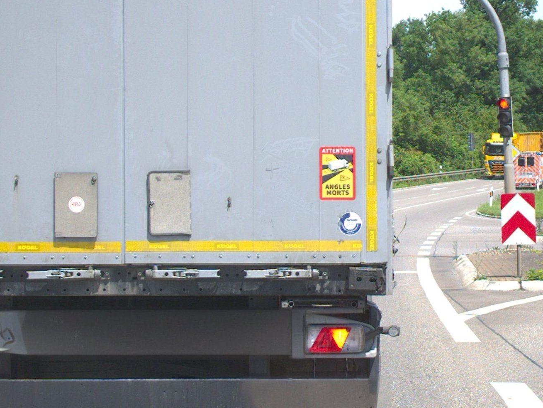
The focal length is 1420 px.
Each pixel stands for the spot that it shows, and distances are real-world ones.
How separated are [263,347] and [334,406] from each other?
45 cm

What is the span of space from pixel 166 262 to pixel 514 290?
45.9 ft

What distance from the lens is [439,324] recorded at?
51.2ft

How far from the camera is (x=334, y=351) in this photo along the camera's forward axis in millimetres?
6792

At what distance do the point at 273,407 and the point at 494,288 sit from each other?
45.8 ft

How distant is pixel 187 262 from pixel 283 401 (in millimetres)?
804

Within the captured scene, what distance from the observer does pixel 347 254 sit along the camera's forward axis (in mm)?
6629

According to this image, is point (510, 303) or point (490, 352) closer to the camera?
point (490, 352)

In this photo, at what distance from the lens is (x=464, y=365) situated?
12.0 m

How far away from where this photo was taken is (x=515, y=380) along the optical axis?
1120cm

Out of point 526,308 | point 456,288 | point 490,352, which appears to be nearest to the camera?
point 490,352

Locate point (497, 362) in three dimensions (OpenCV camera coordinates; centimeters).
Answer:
(196, 137, 1231)

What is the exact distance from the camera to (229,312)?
11.0 m

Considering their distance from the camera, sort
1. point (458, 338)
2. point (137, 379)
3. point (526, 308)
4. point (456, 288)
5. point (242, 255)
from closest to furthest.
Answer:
point (242, 255)
point (137, 379)
point (458, 338)
point (526, 308)
point (456, 288)

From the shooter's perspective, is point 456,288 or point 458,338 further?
point 456,288

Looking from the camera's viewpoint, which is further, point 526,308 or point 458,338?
point 526,308

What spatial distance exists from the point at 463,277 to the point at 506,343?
32.0 ft

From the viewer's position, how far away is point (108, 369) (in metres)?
7.66

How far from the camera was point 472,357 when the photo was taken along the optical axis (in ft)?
41.6

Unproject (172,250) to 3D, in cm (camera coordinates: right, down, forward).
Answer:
(-46, 22, 665)

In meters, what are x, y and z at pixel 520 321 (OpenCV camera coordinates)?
(2.82, 1.32, 16.05)

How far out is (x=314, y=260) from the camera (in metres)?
6.60

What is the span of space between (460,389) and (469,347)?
2.94 m
